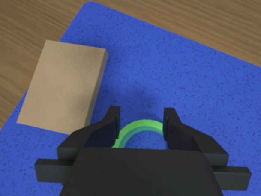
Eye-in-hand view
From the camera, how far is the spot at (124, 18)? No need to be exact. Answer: About 39 cm.
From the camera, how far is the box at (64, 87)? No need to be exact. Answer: About 34 cm.
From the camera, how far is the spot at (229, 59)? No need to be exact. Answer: About 34 cm.
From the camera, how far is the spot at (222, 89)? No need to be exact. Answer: About 33 cm.
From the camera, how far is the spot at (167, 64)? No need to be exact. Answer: About 35 cm.
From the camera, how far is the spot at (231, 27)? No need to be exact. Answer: About 36 cm.
